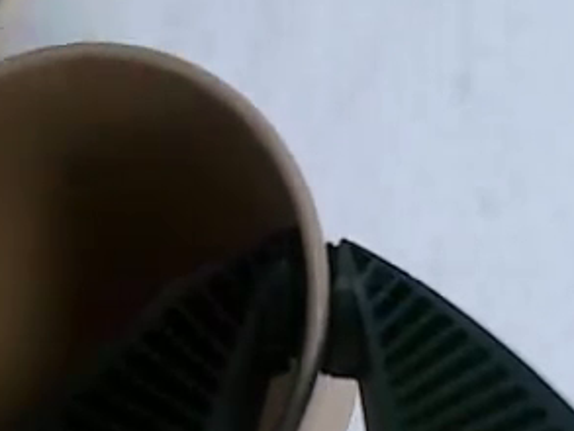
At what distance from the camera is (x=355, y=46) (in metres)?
0.253

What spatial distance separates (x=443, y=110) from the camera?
257mm

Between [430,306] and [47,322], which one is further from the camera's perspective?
[47,322]

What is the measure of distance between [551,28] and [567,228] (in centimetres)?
6.0

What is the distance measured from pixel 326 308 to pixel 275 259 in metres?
0.010

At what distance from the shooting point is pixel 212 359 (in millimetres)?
110

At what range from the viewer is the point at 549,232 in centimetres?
26.4

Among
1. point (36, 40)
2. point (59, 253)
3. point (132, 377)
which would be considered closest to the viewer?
point (132, 377)

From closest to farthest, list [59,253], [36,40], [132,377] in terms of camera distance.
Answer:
[132,377] → [59,253] → [36,40]

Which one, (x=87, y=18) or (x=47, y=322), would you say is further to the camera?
(x=87, y=18)

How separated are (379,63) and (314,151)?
3.2 cm

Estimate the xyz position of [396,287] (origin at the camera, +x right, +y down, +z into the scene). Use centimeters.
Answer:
(1.5, 1.0, 12.2)

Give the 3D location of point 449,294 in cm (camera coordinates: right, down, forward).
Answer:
(4.8, 2.3, 26.2)

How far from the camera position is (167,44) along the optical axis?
247 millimetres

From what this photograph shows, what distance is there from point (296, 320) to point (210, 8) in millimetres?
139

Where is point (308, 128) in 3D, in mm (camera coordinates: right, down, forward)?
(6, -25, 253)

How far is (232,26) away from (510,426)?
0.175 metres

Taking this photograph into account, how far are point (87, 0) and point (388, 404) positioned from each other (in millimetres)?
176

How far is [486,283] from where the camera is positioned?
0.863ft

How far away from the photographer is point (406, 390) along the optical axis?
102 millimetres

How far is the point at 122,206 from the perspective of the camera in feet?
0.575

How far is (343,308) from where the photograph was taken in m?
0.123

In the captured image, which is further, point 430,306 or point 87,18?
point 87,18
